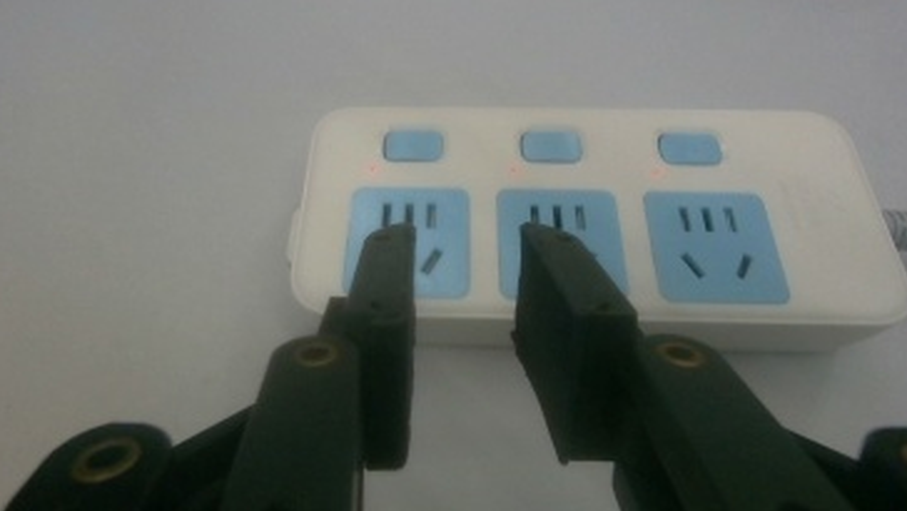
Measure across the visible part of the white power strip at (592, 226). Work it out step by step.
True span ≈ 16.7 cm
Endpoints: (295, 220), (886, 233)
Span in pixels = sqrt((886 - 295)^2 + (233 - 220)^2) = 591 px
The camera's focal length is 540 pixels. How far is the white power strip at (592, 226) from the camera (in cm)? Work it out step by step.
Distance from the camera = focal length * true span / span in pixels = 540 * 16.7 / 591 = 15.3 cm
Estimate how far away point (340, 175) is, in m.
0.163
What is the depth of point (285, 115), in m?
0.212
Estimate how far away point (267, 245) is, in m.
0.186
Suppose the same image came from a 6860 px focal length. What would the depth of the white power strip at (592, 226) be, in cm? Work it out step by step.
Distance from the camera = focal length * true span / span in pixels = 6860 * 16.7 / 591 = 193.8 cm
